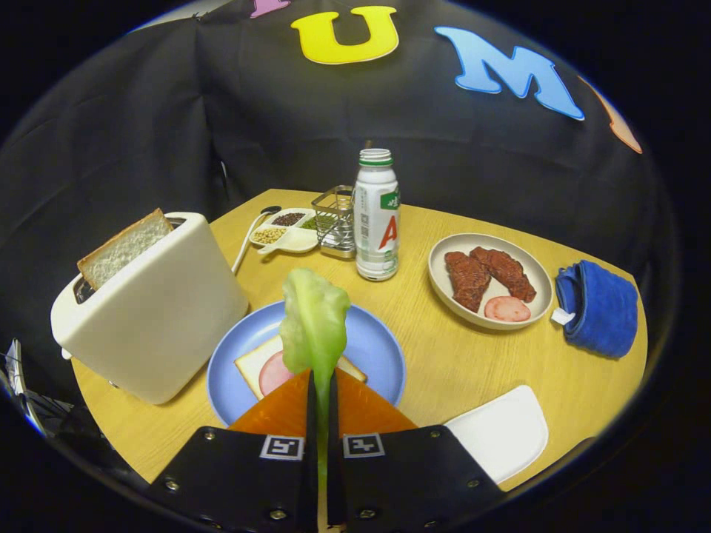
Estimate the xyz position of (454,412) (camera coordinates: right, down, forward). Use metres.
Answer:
(0.111, 0.172, 0.194)

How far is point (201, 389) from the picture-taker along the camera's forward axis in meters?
0.211

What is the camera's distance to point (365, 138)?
542 millimetres

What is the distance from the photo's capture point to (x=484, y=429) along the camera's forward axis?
165mm

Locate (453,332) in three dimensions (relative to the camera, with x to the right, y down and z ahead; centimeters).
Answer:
(12.9, 9.5, 28.5)

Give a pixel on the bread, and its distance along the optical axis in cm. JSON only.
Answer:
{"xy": [250, 363], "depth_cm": 21.1}

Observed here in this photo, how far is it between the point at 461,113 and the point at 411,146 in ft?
0.564

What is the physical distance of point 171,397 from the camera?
0.180 meters

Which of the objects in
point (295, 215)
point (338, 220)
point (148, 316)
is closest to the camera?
point (148, 316)

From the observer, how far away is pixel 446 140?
1.561 feet

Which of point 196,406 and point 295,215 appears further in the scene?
point 295,215

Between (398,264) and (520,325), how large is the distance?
22.6 centimetres

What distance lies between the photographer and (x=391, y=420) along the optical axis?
83 mm

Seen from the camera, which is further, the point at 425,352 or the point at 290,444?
the point at 425,352

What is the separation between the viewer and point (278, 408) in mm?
88

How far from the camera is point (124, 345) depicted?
0.129 m

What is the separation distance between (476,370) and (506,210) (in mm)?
488

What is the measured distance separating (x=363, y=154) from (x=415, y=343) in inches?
10.42
